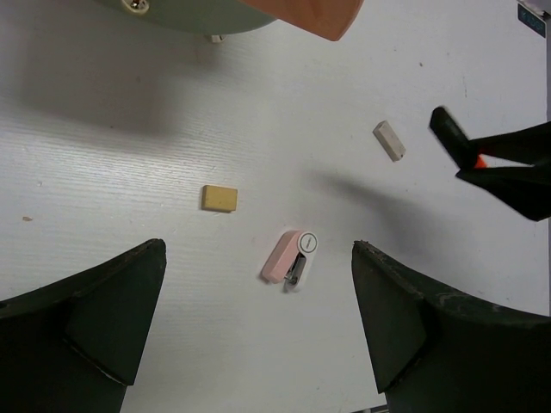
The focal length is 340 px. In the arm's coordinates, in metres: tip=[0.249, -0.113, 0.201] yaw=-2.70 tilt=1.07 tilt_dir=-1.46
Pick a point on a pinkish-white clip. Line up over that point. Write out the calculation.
Pinkish-white clip: pixel (289, 261)
Going straight down, the gripper lands at: (160, 243)
Gap right in the image ~ 0.125 m
Gap up in the image ~ -0.018 m
Image right, in the arm's axes = (cos(yaw), sin(yaw)) = (cos(-2.70), sin(-2.70)) = (-0.904, -0.427)
Image up, in the arm's axes = (-sin(yaw), cos(yaw)) = (0.427, -0.904)
Move = gap right * image right + gap up * image up = 0.125 * (-0.904, -0.427) + (-0.018) * (0.427, -0.904) = (-0.121, -0.037) m
New position = tip + move = (0.249, -0.113) + (-0.121, -0.037) = (0.128, -0.150) m
Distance to move = sqrt((-0.121)**2 + (-0.037)**2) = 0.127 m
Lined up before moving (within 0.02 m)? 0.127 >= 0.02, so no
